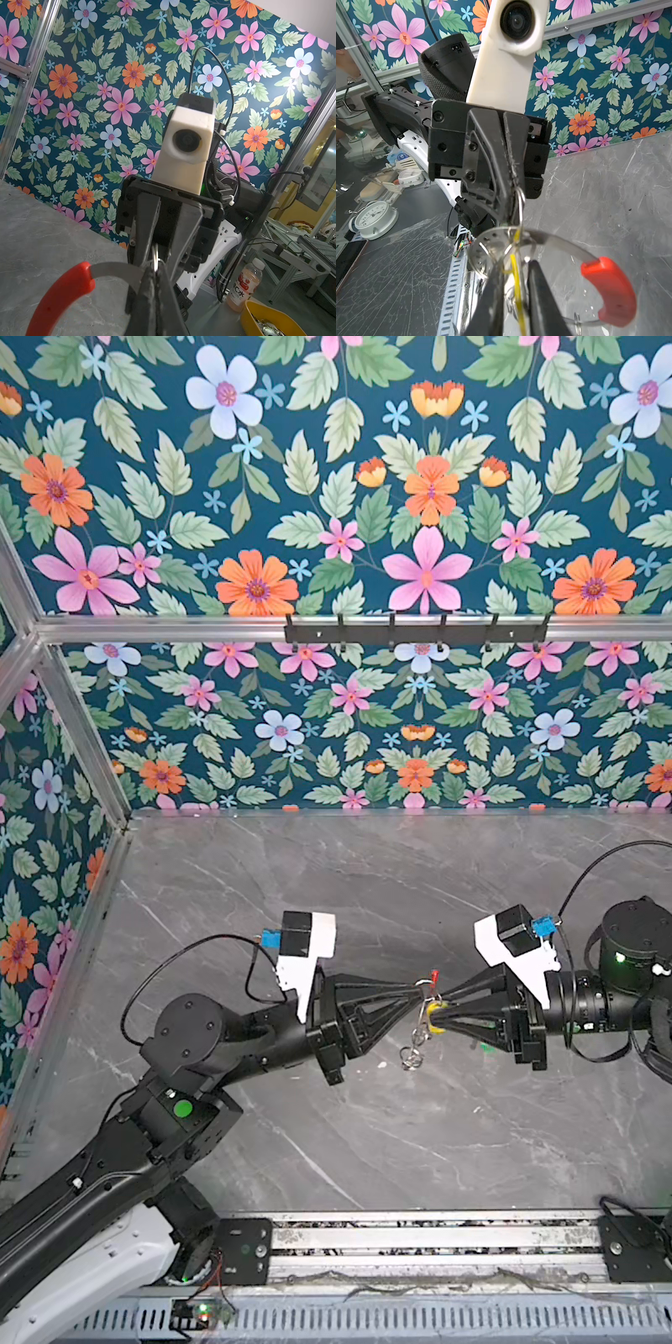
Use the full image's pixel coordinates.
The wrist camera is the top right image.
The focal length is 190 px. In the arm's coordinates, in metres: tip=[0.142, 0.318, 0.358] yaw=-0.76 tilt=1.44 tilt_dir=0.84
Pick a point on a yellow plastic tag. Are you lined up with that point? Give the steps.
Yellow plastic tag: pixel (517, 290)
Where the gripper would land, going straight down: (513, 269)
Gap right in the picture ≈ 0.003 m
Gap up in the picture ≈ -0.011 m
Picture right, in the arm's axes = (cos(yaw), sin(yaw)) = (cos(-0.76), sin(-0.76)) = (0.725, -0.689)
Picture up, in the arm's axes = (-sin(yaw), cos(yaw)) = (0.689, 0.725)
Move = gap right * picture right + gap up * picture up = 0.003 * (0.725, -0.689) + (-0.011) * (0.689, 0.725) = (-0.005, -0.010) m
New position = tip + move = (0.142, 0.318) + (-0.005, -0.010) = (0.137, 0.308) m
Distance to move = sqrt((-0.005)^2 + (-0.010)^2) = 0.011 m
Lined up (within 0.02 m)? 0.011 < 0.02, so yes
